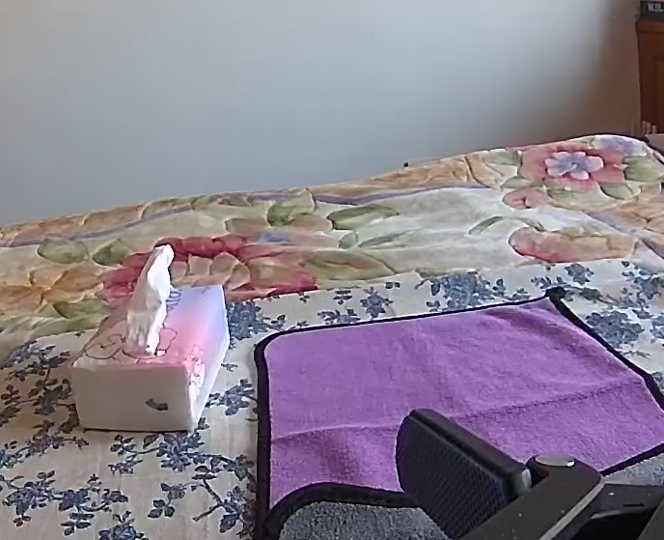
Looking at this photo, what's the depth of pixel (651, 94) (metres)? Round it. around 1.87 metres
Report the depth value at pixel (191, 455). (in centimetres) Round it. around 45 centimetres
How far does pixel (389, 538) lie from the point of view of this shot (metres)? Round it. around 0.34 metres
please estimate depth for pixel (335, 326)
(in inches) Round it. around 25 inches
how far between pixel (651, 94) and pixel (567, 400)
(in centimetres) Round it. around 168 centimetres
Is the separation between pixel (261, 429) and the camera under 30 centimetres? no
